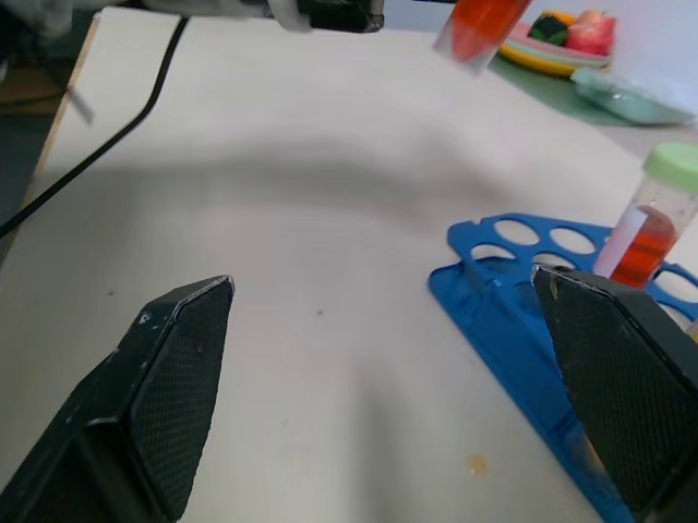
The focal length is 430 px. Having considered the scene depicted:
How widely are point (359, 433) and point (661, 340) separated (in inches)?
6.15

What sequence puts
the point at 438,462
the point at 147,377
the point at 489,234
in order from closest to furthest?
the point at 147,377
the point at 438,462
the point at 489,234

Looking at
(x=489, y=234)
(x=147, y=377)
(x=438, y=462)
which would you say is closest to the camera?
(x=147, y=377)

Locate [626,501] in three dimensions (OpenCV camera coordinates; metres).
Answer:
(0.045, 0.039, 0.068)

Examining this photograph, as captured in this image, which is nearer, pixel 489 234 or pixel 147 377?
pixel 147 377

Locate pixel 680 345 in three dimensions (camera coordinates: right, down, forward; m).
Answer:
(0.050, 0.013, 0.063)

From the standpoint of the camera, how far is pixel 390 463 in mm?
190

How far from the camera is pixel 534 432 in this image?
8.23 inches

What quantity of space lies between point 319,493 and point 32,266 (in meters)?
0.209

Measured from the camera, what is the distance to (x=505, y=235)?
0.278m

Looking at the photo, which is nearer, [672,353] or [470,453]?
[672,353]

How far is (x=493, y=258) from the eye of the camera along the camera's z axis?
0.245 m

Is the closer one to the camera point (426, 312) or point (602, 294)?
point (602, 294)

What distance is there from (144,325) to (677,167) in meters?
0.233

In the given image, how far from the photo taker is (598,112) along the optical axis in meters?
0.601

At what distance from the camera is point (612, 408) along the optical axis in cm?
7.1

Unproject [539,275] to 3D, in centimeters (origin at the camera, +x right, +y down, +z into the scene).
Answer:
(4.5, 0.4, 9.8)

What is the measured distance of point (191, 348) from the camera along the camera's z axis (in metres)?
0.075

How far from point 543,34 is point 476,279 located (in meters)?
0.663

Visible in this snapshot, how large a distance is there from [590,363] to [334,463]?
0.138 m

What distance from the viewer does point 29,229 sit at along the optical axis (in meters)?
0.271

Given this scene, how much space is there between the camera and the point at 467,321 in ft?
0.818

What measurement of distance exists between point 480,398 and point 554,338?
0.140m
